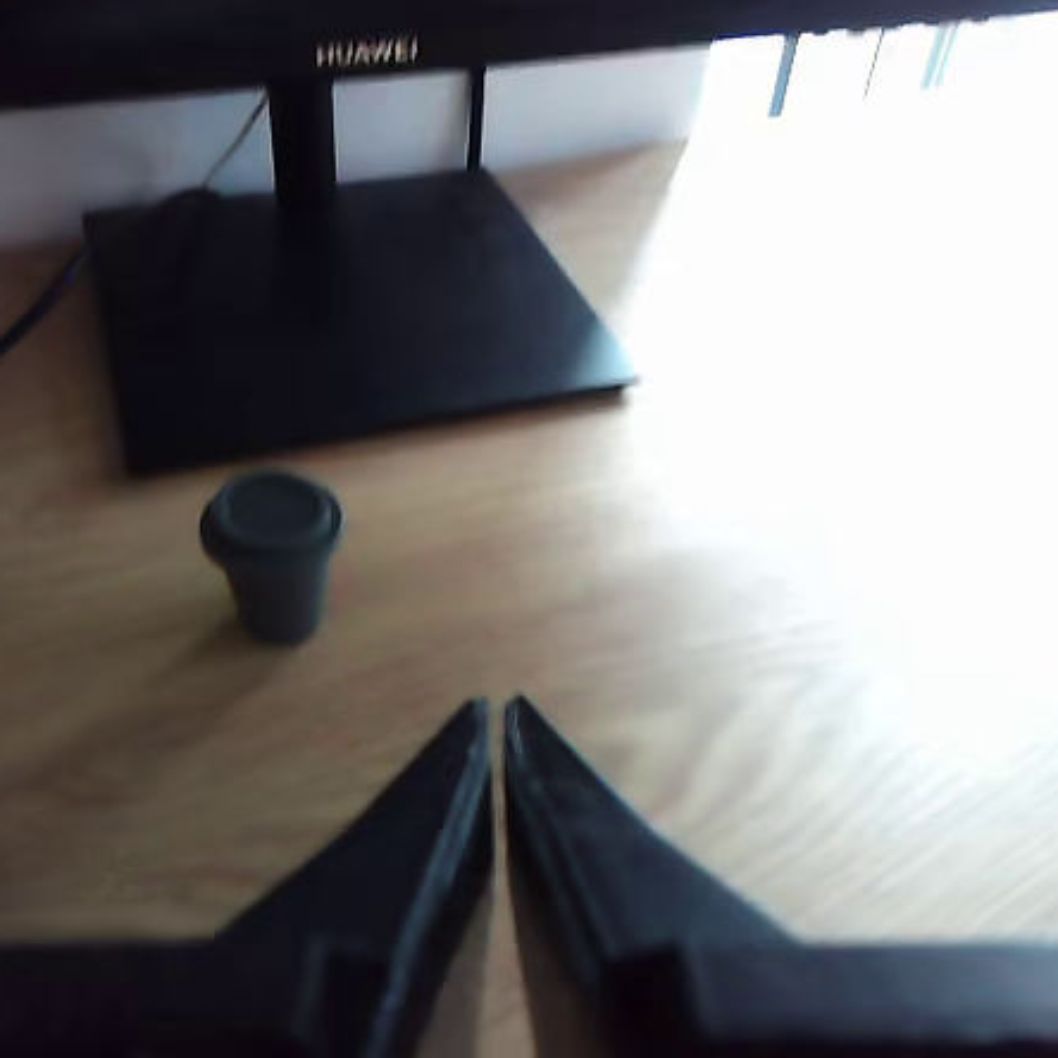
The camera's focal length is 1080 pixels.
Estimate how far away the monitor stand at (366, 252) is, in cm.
44.1
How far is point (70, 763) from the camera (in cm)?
26.5
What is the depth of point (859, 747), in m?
0.273
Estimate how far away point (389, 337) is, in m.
0.397
